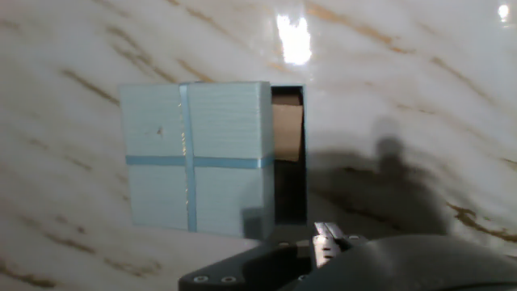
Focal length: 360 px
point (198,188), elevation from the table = 8.7 cm.
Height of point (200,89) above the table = 9.1 cm.
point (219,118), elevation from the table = 9.5 cm.
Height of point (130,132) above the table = 7.0 cm.
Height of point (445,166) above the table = 0.0 cm.
